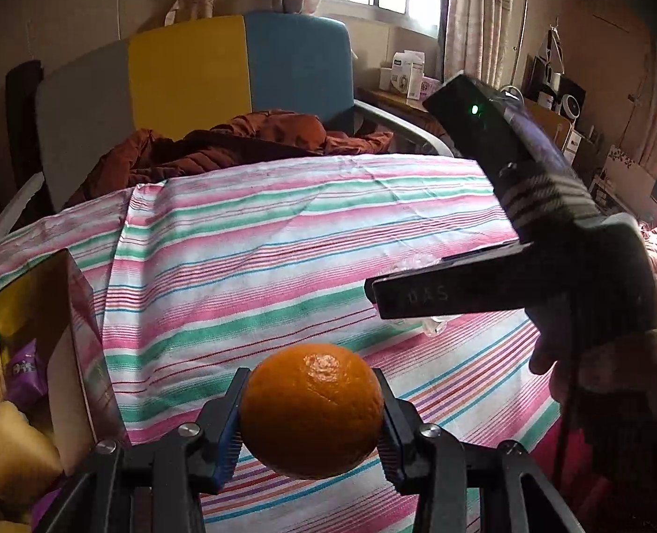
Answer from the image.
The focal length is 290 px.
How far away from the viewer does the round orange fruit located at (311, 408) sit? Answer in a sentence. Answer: The camera is separated from the round orange fruit located at (311, 408) by 83 mm.
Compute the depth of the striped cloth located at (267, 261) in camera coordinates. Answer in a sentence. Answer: The depth of the striped cloth located at (267, 261) is 260 mm.
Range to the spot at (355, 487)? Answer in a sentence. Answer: In camera coordinates, the spot at (355, 487) has a depth of 126 mm.
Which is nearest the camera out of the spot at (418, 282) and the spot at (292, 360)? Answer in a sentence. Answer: Comparing how far the spot at (418, 282) and the spot at (292, 360) are from the camera, the nearer is the spot at (292, 360).
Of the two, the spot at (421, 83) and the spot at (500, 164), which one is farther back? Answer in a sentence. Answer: Depth comparison of the spot at (421, 83) and the spot at (500, 164): the farther is the spot at (421, 83).
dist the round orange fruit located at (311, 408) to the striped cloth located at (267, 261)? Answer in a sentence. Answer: The Euclidean distance from the round orange fruit located at (311, 408) to the striped cloth located at (267, 261) measures 191 mm.
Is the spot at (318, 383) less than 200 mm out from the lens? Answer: Yes.
